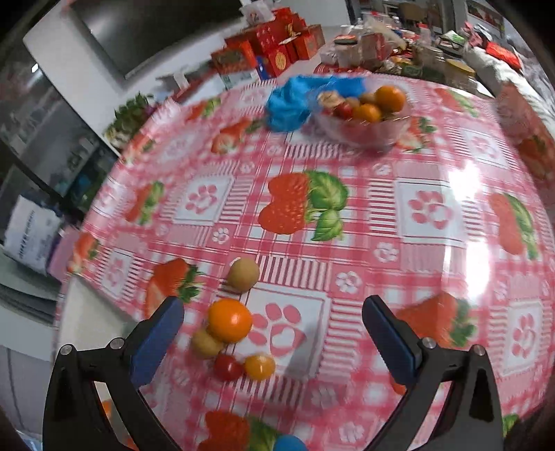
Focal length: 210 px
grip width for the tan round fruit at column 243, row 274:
1.1 inches
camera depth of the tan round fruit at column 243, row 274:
6.6 inches
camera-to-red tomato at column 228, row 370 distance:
5.4 inches
